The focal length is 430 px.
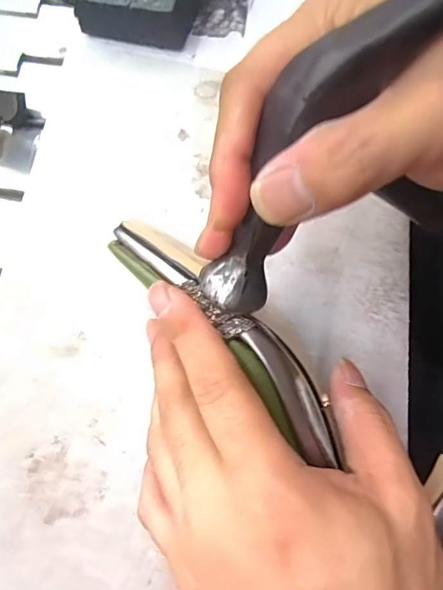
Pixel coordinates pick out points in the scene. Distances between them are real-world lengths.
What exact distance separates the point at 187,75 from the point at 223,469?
10.26 inches

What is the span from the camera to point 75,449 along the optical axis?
0.827 feet

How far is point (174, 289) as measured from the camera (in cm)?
17.5

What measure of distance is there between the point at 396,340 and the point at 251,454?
0.477ft

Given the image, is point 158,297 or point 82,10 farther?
point 82,10

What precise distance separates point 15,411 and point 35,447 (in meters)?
0.02

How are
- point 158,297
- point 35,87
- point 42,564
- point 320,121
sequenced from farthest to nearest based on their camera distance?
point 35,87 > point 42,564 > point 158,297 > point 320,121

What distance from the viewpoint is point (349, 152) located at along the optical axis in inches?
4.57

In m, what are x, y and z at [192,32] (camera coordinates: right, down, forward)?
(-0.021, -0.194, 0.305)

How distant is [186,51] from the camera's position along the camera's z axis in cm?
30.0

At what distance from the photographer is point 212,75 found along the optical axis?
0.967 feet

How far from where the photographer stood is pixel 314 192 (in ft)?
0.40

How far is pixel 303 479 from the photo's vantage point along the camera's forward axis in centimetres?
14.5

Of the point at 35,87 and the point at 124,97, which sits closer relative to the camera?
the point at 124,97

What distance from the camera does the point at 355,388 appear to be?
0.19 metres

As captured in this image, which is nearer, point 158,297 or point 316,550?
point 316,550

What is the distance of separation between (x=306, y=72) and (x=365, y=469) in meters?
0.14

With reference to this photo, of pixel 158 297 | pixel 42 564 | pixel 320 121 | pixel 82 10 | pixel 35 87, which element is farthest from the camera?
pixel 35 87

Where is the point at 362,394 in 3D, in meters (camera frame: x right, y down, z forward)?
(0.061, 0.042, 0.187)

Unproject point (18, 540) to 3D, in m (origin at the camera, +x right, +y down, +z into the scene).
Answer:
(-0.105, 0.127, 0.244)

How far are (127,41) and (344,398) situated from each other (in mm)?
284

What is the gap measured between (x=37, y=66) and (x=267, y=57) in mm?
319

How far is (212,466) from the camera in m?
0.16
